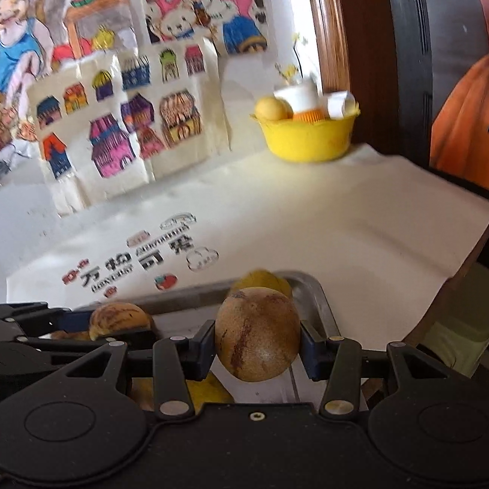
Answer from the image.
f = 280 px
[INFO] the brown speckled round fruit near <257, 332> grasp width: 4 cm
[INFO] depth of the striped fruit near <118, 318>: 20 cm
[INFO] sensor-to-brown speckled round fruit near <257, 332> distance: 11 cm
